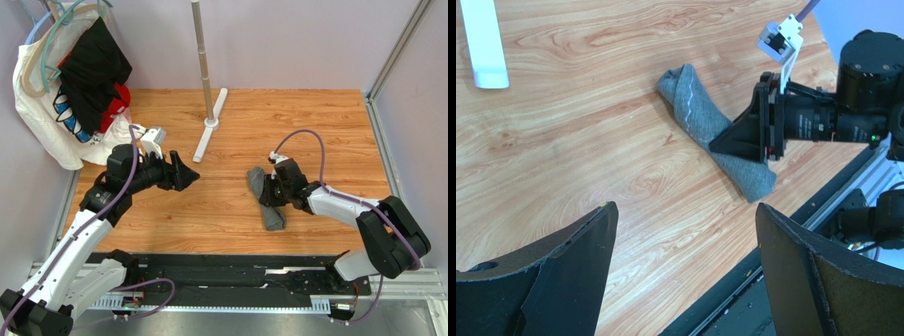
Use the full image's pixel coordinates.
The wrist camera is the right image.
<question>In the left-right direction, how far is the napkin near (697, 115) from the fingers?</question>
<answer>right by 1.1 cm</answer>
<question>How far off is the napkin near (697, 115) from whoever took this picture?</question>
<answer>around 39.9 cm</answer>
